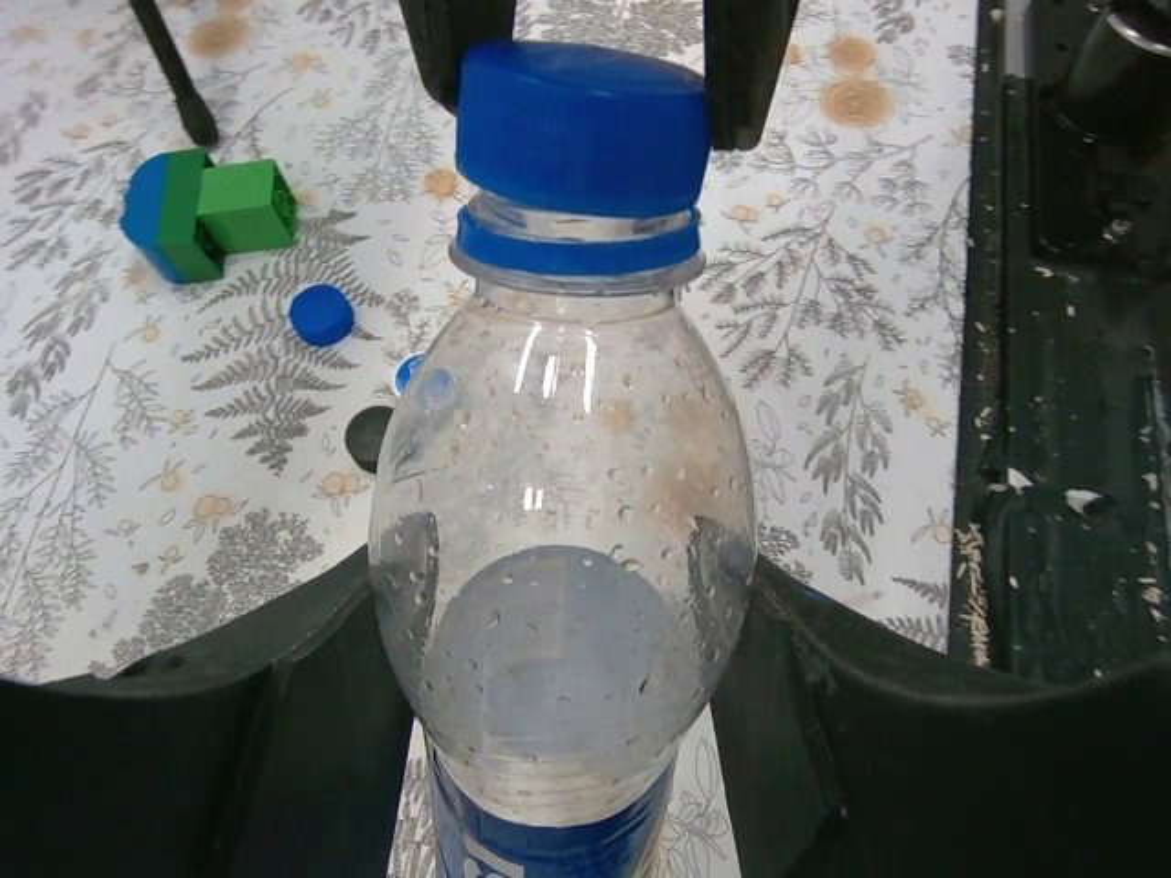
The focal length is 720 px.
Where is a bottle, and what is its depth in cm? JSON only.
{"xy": [562, 529], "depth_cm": 8.7}
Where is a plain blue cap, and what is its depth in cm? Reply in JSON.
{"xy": [575, 128], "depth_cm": 7.2}
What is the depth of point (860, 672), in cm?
7.2
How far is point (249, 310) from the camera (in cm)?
37.1
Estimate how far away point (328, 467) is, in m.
0.332
